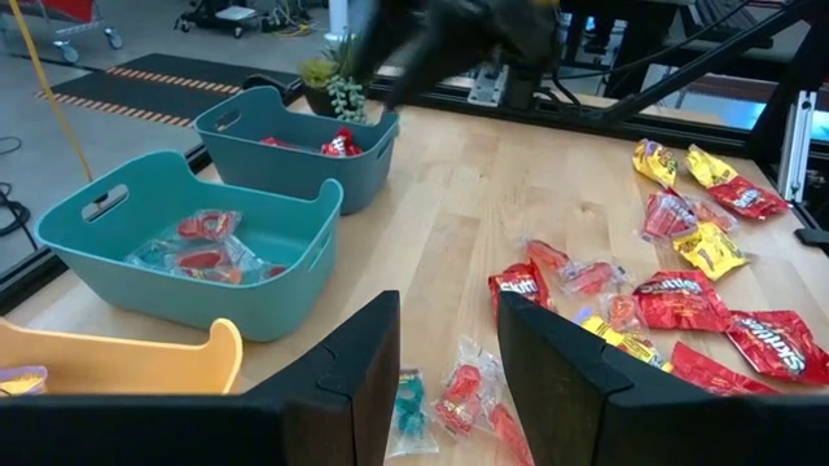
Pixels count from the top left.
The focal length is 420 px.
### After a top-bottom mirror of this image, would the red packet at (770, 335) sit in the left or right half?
right

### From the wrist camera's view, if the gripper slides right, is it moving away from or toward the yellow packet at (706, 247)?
toward

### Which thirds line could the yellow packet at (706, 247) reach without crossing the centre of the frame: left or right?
right

